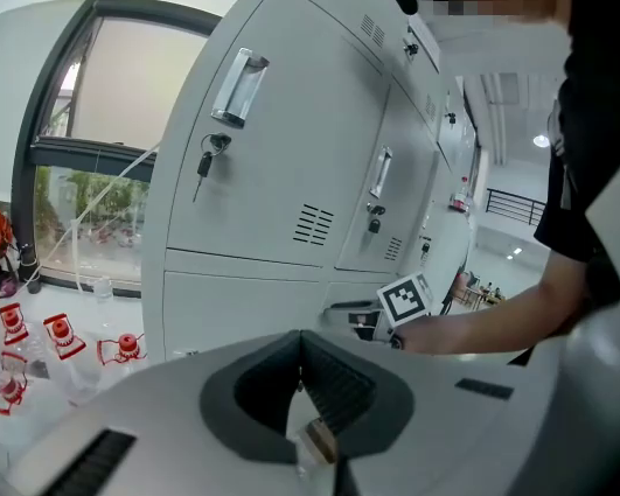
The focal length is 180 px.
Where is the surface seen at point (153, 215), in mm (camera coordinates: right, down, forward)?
(-176, -36, 155)

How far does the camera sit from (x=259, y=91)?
172 mm

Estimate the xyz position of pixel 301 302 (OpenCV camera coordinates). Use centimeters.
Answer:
(-1.5, 10.6, 33.3)

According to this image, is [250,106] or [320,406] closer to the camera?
[320,406]

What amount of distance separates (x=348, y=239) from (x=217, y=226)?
0.785ft

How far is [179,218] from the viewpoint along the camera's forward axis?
0.174 metres

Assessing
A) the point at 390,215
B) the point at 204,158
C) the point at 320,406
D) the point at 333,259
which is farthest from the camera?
the point at 390,215

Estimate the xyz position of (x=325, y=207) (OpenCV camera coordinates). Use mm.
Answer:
(26, -68, 290)

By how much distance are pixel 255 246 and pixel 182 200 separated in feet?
0.370

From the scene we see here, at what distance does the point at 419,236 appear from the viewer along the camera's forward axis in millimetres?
523

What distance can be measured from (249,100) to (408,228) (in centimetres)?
49.2

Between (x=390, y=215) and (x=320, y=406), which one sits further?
(x=390, y=215)

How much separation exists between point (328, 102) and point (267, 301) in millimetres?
340

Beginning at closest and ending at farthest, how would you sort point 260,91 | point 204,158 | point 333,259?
point 204,158, point 260,91, point 333,259

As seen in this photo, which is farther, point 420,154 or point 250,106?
point 420,154

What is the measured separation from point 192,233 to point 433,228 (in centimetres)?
75.2

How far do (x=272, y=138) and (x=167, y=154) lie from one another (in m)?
0.129

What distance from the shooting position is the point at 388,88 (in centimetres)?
28.1

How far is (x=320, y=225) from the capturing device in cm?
29.7

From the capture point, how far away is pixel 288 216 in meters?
0.258

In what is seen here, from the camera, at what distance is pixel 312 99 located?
213mm

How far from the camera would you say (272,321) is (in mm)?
306

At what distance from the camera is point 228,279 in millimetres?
234
